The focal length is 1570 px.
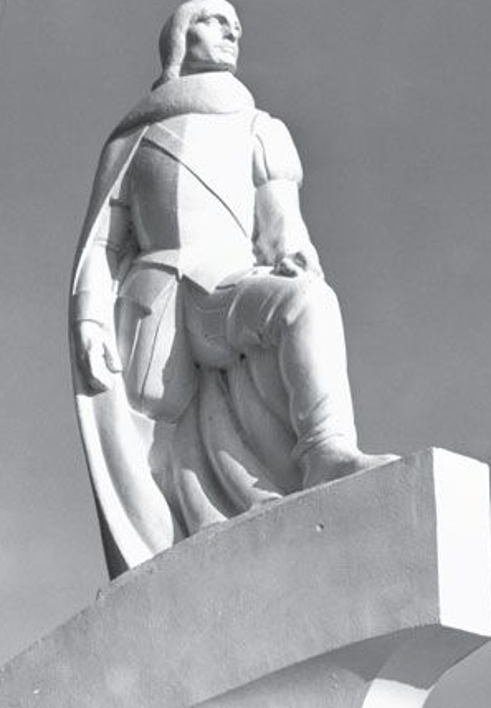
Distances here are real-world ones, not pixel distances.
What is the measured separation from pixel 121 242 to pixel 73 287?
364 mm

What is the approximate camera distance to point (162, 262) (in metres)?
7.82

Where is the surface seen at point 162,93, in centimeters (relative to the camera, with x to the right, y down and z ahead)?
(-43, -135, 818)

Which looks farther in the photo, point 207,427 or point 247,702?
point 207,427

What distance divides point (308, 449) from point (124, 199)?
195cm

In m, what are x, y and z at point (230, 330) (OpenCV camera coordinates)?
(-0.07, -0.11, 7.44)

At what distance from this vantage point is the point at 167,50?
27.7ft

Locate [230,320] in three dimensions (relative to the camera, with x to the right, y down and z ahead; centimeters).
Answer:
(-7, -16, 744)

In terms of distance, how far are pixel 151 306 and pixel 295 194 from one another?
1074 mm

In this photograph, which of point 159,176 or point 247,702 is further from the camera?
point 159,176

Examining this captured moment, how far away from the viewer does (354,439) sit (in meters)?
6.99

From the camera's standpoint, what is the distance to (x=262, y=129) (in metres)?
8.21

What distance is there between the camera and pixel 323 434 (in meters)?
6.92

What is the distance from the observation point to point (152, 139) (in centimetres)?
805

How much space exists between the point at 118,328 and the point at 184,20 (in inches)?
68.8

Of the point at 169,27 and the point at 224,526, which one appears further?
the point at 169,27

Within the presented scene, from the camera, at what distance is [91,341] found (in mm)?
7756

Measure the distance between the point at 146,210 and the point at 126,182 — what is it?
0.81 feet

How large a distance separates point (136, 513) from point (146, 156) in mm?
1852

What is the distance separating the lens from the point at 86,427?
7706mm

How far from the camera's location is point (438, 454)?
613 cm
